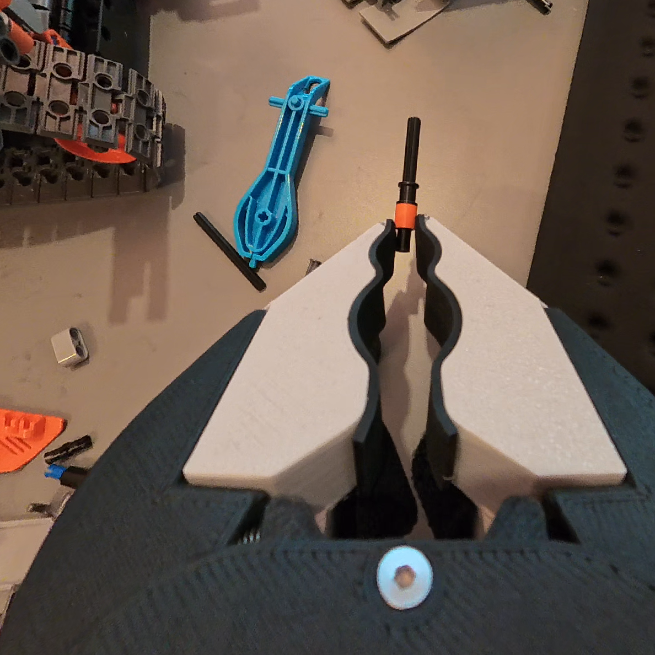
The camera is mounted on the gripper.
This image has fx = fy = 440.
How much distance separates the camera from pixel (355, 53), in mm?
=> about 209 mm
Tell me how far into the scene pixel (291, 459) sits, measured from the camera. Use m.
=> about 0.070 m
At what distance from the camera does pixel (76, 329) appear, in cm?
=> about 21.7 cm
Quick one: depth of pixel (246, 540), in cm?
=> about 6.6 cm
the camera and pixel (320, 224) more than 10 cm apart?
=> yes
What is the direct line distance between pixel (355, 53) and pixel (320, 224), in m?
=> about 0.092 m
